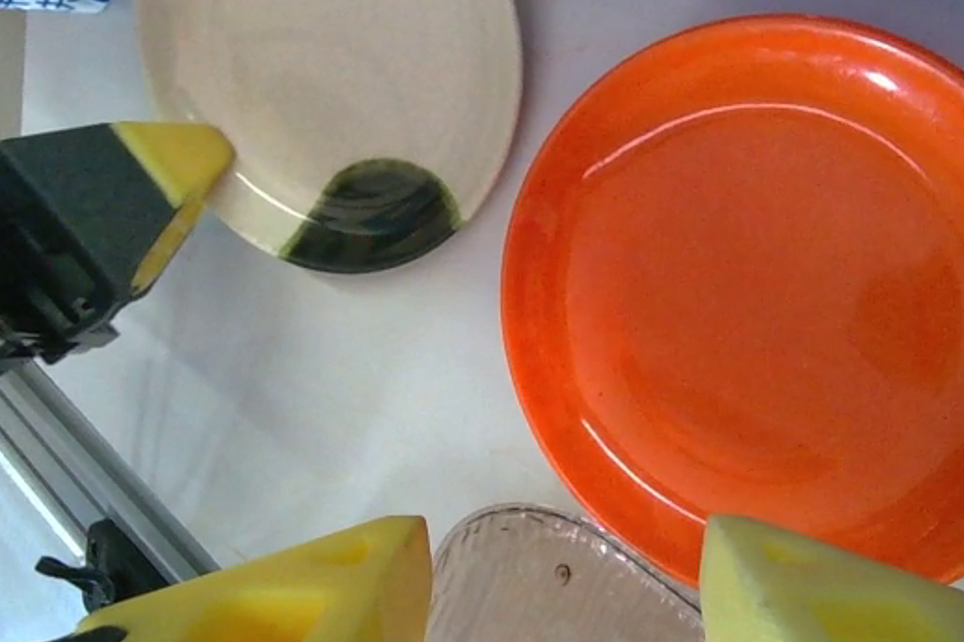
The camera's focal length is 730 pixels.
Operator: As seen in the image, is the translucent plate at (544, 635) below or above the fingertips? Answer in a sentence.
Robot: In the image, the translucent plate at (544, 635) is below the fingertips.
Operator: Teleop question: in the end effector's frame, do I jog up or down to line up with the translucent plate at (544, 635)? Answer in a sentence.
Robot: In the end effector's frame, pointing straight at the translucent plate at (544, 635) requires the gripper to move down.
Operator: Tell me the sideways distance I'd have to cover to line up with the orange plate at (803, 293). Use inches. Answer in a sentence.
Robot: The off-center distance of the orange plate at (803, 293) from the gripper centerline is 2.4 inches to the right.
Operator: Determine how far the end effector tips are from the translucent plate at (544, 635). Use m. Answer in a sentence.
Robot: Distance from the claw tips to the translucent plate at (544, 635) is estimated at 0.178 metres.
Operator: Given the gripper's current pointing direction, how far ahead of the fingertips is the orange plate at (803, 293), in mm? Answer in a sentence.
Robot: The gripper's remaining advance to be level with the orange plate at (803, 293) is 96 millimetres.
